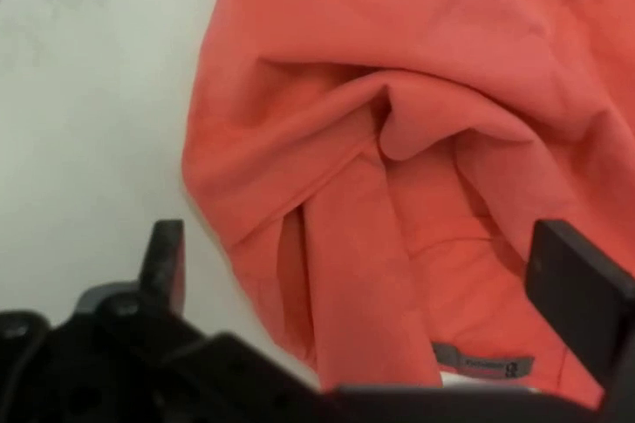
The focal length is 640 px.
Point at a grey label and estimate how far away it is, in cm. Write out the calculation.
Position in the image: (496, 368)
Opposite edges: (436, 356), (531, 371)
Span in pixels = √((531 − 436)² + (371 − 356)²) = 96 px
True span ≈ 5.5 cm
Depth = focal length × true span ÷ span in pixels = 640 × 5.5 ÷ 96 = 36.7 cm
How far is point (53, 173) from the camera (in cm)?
36.0
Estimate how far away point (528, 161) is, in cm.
31.1
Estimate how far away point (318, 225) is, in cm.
34.2
